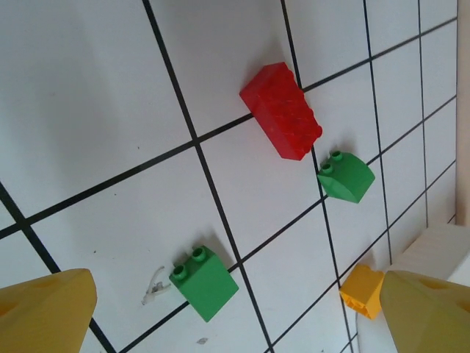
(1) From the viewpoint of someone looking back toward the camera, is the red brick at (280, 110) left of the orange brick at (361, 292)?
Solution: no
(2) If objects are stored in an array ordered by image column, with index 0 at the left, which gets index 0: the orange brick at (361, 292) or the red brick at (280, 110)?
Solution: the red brick
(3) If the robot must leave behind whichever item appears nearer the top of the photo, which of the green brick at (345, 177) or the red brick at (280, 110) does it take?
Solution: the green brick
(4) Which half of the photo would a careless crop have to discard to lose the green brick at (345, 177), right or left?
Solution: right
